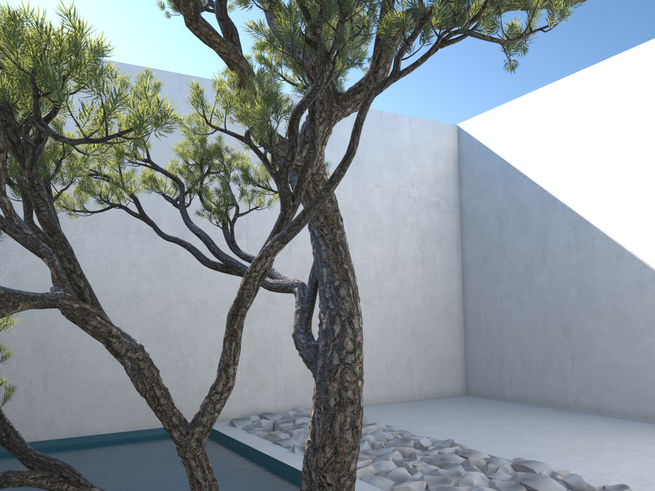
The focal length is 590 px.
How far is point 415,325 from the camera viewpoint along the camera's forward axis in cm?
560

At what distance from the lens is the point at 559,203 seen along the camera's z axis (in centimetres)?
496

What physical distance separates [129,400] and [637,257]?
3881 millimetres

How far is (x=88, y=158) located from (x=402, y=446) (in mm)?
2486

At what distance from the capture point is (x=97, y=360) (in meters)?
4.21

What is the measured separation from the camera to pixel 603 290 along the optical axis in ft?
14.9

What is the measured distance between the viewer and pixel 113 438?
13.7 feet

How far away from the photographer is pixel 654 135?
4281 millimetres

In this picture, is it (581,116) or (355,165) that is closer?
(581,116)

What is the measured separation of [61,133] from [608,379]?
164 inches

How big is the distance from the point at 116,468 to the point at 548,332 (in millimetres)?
3556

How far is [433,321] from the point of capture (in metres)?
5.72

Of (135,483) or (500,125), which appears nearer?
(135,483)

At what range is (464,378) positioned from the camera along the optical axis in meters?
5.83

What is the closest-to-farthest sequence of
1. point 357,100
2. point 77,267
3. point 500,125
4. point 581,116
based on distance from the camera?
1. point 77,267
2. point 357,100
3. point 581,116
4. point 500,125

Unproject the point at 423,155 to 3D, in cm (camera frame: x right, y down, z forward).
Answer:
(94, -88, 589)

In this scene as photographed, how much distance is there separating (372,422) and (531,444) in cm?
120

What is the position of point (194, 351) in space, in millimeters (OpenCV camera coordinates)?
(-1035, 824, 4550)

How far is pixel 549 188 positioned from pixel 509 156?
578mm

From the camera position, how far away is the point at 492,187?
5658 mm

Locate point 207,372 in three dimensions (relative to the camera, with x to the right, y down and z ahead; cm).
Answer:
(-95, 100, 458)

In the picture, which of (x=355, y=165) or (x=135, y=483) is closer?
(x=135, y=483)

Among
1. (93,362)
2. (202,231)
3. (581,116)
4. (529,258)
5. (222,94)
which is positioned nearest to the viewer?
(222,94)
